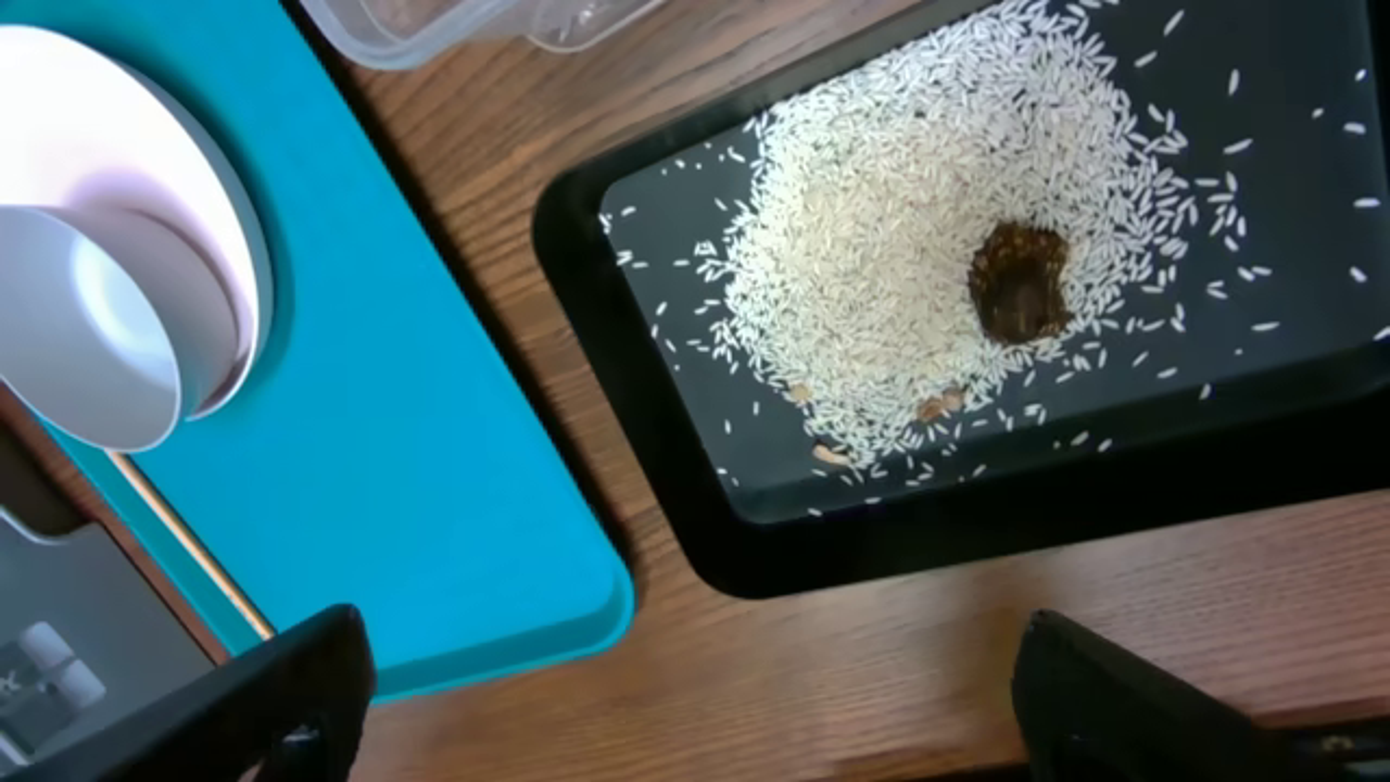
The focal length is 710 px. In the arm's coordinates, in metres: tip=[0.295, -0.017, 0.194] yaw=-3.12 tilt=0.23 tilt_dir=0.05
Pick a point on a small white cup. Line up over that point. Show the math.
Small white cup: pixel (118, 326)
Spot straight below the gripper: (812, 267)
Offset right in the picture ≈ -0.359 m
Offset up in the picture ≈ -0.056 m
Picture right, in the arm's axes = (cos(yaw), sin(yaw)) = (cos(-3.12), sin(-3.12)) = (-1.000, -0.022)
Picture up, in the arm's axes = (-sin(yaw), cos(yaw)) = (0.022, -1.000)
Move = offset right * picture right + offset up * picture up = -0.359 * (-1.000, -0.022) + (-0.056) * (0.022, -1.000) = (0.358, 0.064) m
Target = tip + move = (0.295, -0.017) + (0.358, 0.064) = (0.653, 0.047) m
Distance to move = sqrt(0.358^2 + 0.064^2) = 0.364 m
Already lined up (within 0.02 m)? 0.364 >= 0.02, so no
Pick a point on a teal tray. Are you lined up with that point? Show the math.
Teal tray: pixel (374, 492)
Spot straight below the gripper: (812, 267)
Offset right in the picture ≈ -0.226 m
Offset up in the picture ≈ -0.142 m
Picture right, in the arm's axes = (cos(yaw), sin(yaw)) = (cos(-3.12), sin(-3.12)) = (-1.000, -0.022)
Picture up, in the arm's axes = (-sin(yaw), cos(yaw)) = (0.022, -1.000)
Move = offset right * picture right + offset up * picture up = -0.226 * (-1.000, -0.022) + (-0.142) * (0.022, -1.000) = (0.223, 0.147) m
Target = tip + move = (0.295, -0.017) + (0.223, 0.147) = (0.518, 0.130) m
Distance to move = sqrt(0.223^2 + 0.147^2) = 0.267 m
Lined up (within 0.02 m)? 0.267 >= 0.02, so no
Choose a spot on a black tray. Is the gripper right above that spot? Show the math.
Black tray: pixel (1252, 448)
Spot straight below the gripper: (812, 267)
Offset right in the picture ≈ 0.162 m
Offset up in the picture ≈ -0.054 m
Picture right, in the arm's axes = (cos(yaw), sin(yaw)) = (cos(-3.12), sin(-3.12)) = (-1.000, -0.022)
Picture up, in the arm's axes = (-sin(yaw), cos(yaw)) = (0.022, -1.000)
Move = offset right * picture right + offset up * picture up = 0.162 * (-1.000, -0.022) + (-0.054) * (0.022, -1.000) = (-0.163, 0.050) m
Target = tip + move = (0.295, -0.017) + (-0.163, 0.050) = (0.132, 0.033) m
Distance to move = sqrt((-0.163)^2 + 0.050^2) = 0.170 m
Lined up (within 0.02 m)? 0.170 >= 0.02, so no
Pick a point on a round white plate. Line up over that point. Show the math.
Round white plate: pixel (103, 142)
Spot straight below the gripper: (812, 267)
Offset right in the picture ≈ -0.332 m
Offset up in the picture ≈ 0.036 m
Picture right, in the arm's axes = (cos(yaw), sin(yaw)) = (cos(-3.12), sin(-3.12)) = (-1.000, -0.022)
Picture up, in the arm's axes = (-sin(yaw), cos(yaw)) = (0.022, -1.000)
Move = offset right * picture right + offset up * picture up = -0.332 * (-1.000, -0.022) + 0.036 * (0.022, -1.000) = (0.333, -0.029) m
Target = tip + move = (0.295, -0.017) + (0.333, -0.029) = (0.628, -0.046) m
Distance to move = sqrt(0.333^2 + (-0.029)^2) = 0.334 m
Already lined up (within 0.02 m)? 0.334 >= 0.02, so no
